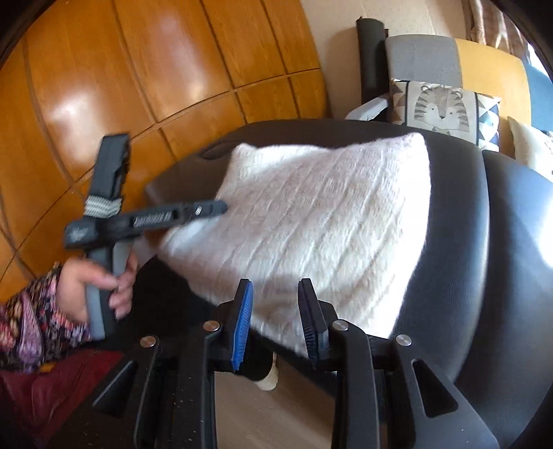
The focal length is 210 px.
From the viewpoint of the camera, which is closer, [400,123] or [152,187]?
[152,187]

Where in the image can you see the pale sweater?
(321, 221)

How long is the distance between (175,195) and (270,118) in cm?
81.8

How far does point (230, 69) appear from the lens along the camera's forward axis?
2.524 ft

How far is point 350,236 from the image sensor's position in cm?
14.0

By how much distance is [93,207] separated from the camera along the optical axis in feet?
0.424

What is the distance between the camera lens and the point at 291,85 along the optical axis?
3.437ft

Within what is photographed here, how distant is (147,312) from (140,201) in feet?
2.114

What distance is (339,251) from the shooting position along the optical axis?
5.37 inches

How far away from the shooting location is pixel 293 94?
1.081 m

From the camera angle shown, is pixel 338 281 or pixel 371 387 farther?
pixel 338 281

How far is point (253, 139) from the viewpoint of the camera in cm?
60.0

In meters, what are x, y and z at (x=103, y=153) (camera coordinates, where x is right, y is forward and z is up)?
(-0.158, 0.141, 0.072)

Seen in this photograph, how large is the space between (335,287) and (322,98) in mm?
1540

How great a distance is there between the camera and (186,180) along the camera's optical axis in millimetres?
506

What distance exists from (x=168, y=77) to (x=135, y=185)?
46.2 cm

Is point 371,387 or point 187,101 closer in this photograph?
point 371,387

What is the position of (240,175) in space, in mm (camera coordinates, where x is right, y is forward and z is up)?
(-38, 249, 66)

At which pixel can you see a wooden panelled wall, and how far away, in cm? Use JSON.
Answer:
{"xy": [156, 86], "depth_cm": 59.1}
